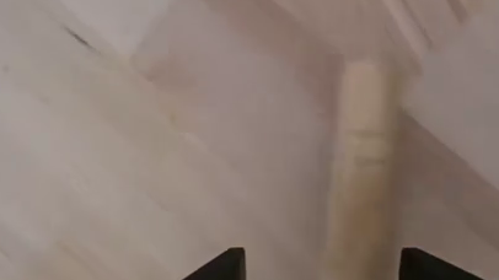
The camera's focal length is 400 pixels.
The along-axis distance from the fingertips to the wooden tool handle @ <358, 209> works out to 21 mm.
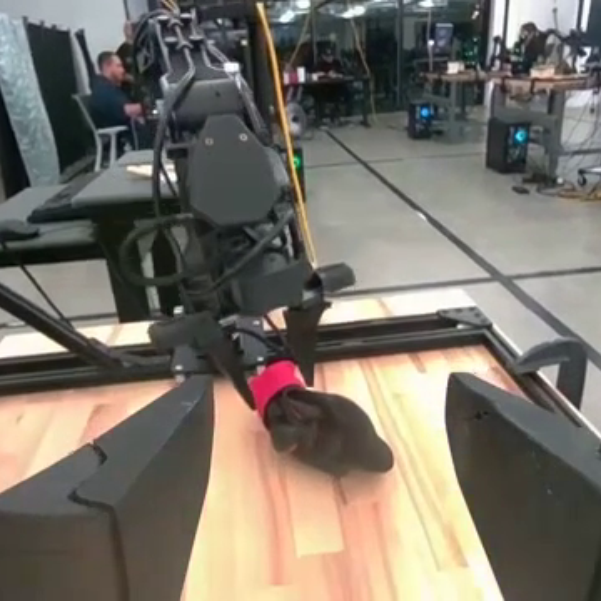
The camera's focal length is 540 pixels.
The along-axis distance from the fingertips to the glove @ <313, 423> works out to 374 mm.
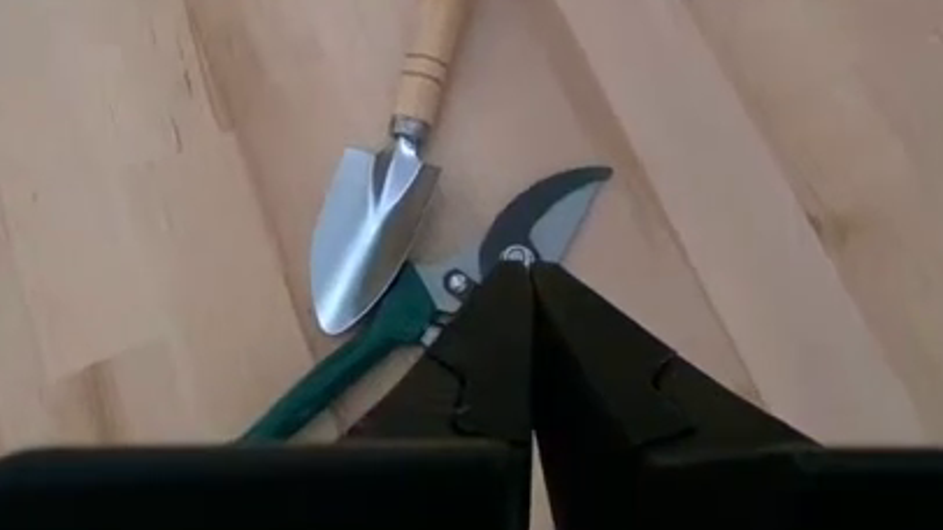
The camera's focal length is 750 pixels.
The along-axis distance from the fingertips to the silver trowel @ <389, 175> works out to 167 mm.
